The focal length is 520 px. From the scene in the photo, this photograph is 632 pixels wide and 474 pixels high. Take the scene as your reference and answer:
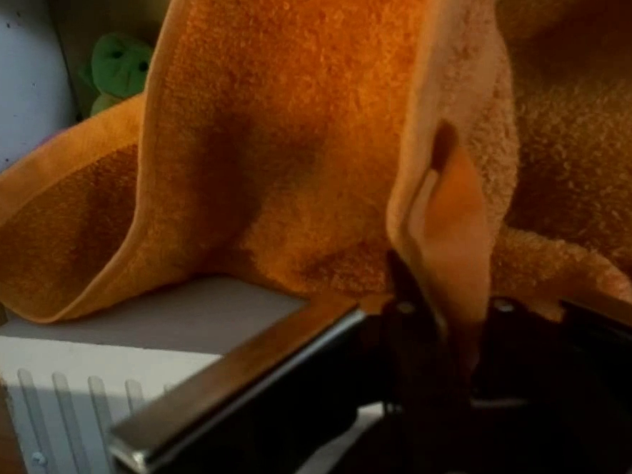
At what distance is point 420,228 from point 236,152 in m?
0.114

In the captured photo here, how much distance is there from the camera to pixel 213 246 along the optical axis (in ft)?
0.826

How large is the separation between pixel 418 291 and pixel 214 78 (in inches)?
4.67

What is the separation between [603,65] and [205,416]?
0.187 m

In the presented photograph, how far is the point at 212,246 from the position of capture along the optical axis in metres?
0.252

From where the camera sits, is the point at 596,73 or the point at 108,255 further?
the point at 108,255

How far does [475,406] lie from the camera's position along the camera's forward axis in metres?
0.091

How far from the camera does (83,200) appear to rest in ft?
0.805

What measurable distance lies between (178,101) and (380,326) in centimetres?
12.7

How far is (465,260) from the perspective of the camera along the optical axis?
0.433ft

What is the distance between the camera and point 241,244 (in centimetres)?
25.5

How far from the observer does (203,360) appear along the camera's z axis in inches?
8.41

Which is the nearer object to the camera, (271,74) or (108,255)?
(271,74)

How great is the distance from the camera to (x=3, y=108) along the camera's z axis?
0.249m

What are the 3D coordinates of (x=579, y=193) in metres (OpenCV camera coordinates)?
(0.101, -0.017, 0.195)

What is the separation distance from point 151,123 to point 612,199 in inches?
6.99

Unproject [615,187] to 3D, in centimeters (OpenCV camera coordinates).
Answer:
(11.0, -1.8, 18.6)

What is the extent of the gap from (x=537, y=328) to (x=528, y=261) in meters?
0.086

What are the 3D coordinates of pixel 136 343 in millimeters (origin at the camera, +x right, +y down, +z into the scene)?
(-75, 44, 224)

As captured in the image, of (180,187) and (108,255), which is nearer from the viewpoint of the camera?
(180,187)

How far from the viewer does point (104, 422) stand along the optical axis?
0.794 ft
